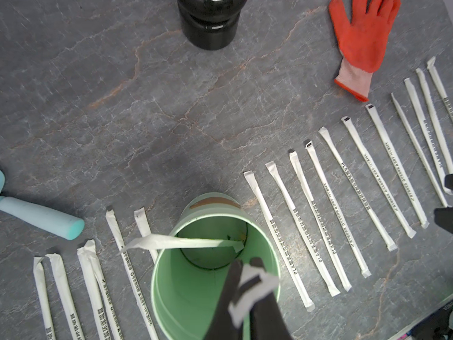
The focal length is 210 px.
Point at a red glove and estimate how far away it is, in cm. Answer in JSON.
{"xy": [362, 35], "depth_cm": 37.5}
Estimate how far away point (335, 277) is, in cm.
34.5
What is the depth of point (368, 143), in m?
0.373
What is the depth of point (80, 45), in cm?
30.5
